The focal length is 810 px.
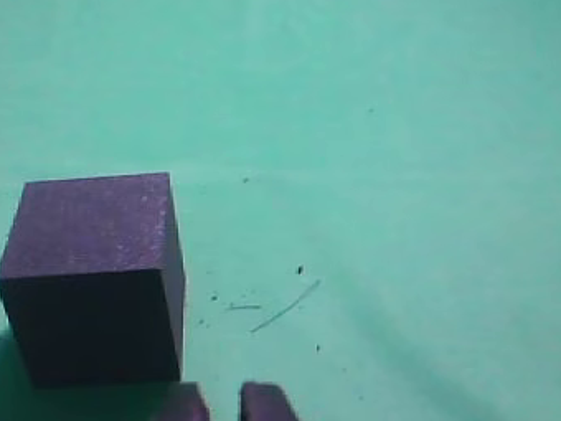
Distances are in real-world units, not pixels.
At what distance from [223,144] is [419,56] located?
136mm

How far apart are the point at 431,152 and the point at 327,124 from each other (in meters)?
0.06

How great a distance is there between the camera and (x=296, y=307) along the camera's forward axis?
0.32 m

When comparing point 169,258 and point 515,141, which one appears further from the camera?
point 515,141

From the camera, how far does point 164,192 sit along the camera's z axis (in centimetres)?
29.2

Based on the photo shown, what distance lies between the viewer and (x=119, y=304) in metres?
0.27

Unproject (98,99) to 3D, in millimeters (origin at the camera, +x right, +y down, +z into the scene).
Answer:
(-103, -63, 452)

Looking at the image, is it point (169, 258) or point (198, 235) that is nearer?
point (169, 258)

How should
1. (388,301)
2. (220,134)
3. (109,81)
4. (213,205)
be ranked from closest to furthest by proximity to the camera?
(388,301) → (213,205) → (220,134) → (109,81)

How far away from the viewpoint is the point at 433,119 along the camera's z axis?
41.9 centimetres

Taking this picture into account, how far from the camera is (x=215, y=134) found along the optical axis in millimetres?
418

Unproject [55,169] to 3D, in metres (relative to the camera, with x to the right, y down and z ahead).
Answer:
(-0.113, -0.021, 0.399)

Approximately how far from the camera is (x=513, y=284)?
323mm

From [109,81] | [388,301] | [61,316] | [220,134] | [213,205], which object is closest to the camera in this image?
[61,316]

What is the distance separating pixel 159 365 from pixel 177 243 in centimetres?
4.9

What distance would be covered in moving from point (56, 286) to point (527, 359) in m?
0.17

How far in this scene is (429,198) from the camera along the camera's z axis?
0.37 metres

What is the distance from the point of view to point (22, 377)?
294mm

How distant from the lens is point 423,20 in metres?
0.51

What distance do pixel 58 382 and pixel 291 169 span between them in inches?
6.16

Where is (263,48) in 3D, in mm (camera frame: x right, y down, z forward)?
(-11, -98, 490)

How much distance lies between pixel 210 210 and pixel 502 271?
0.419ft
